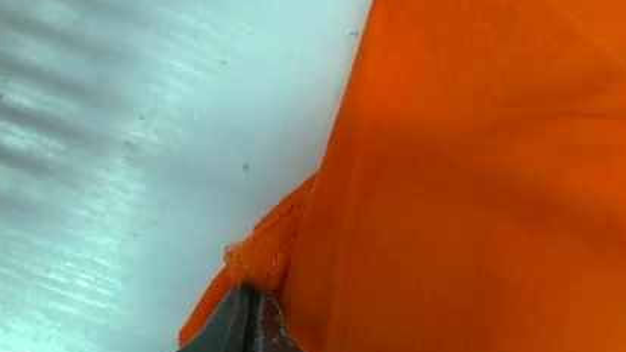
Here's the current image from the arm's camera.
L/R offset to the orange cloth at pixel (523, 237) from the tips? Right by 7.2 cm
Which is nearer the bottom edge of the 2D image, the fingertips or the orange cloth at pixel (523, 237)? The fingertips
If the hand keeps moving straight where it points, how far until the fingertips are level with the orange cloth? About 2.0 cm
